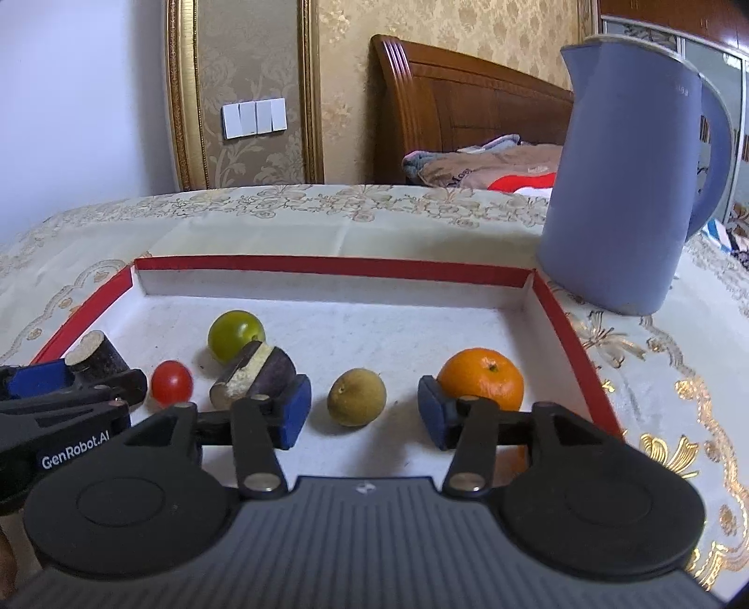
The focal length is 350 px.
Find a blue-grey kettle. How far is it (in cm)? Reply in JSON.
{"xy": [627, 188], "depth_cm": 20.8}
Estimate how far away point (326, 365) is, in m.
0.201
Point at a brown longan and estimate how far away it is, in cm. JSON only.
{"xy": [357, 397], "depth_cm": 15.5}
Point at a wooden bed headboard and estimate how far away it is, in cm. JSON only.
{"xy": [468, 108], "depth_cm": 118.4}
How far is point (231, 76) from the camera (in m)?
0.700
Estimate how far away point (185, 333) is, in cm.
22.3
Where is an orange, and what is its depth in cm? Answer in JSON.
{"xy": [482, 377], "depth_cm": 14.7}
